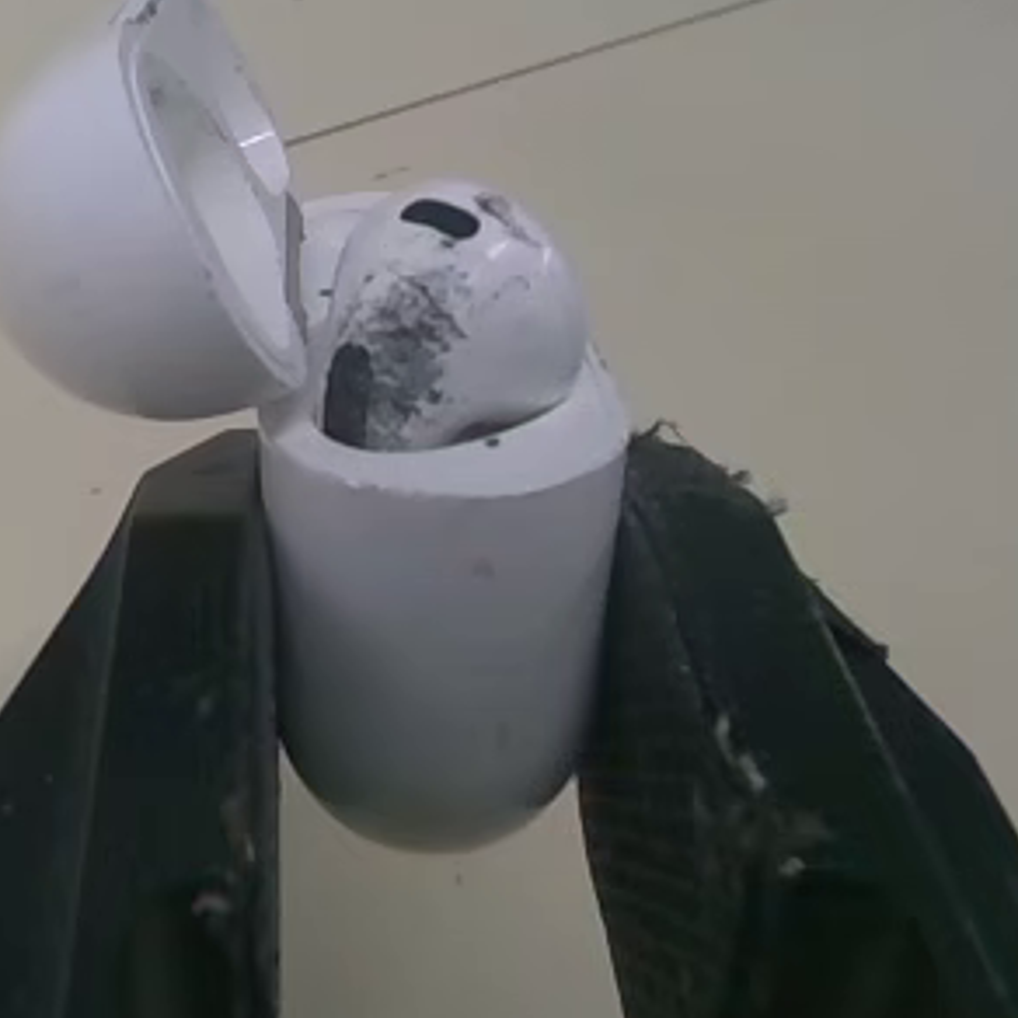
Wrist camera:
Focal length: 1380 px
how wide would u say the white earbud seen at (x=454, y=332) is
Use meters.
Around 0.014 m across.

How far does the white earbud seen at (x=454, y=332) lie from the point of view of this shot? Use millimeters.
Somewhere near 70 mm.

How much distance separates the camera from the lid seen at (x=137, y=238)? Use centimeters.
The depth is 6.6 cm.

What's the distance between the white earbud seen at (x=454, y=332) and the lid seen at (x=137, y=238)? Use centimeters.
~1.7 cm

